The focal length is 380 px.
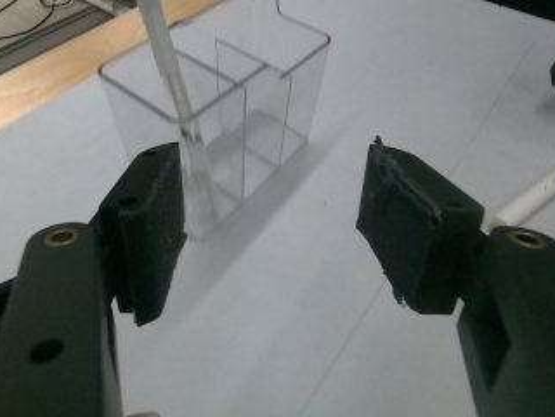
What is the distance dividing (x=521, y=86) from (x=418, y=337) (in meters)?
0.28

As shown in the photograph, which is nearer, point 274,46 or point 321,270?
point 321,270

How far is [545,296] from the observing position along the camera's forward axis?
66 mm

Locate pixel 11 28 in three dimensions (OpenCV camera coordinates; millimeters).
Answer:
(-1092, -737, 1452)

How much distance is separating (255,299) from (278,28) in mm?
174

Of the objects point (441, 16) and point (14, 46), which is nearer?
point (441, 16)

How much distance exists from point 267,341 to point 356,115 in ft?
0.67

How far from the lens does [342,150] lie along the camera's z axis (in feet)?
0.97

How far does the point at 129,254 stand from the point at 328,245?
17.9cm

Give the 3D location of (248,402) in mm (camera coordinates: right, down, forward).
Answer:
(-15, 97, 188)

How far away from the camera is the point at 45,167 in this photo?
262mm

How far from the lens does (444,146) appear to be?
308mm

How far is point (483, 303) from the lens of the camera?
0.261 feet

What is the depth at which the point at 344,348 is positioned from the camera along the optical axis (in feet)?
0.68

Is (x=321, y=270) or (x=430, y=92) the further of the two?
(x=430, y=92)

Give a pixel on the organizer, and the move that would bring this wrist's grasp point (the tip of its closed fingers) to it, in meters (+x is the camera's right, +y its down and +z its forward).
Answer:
[228, 112], offset (-0.020, -0.042, 0.071)

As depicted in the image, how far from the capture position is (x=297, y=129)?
265 mm

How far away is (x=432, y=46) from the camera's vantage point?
0.40 metres
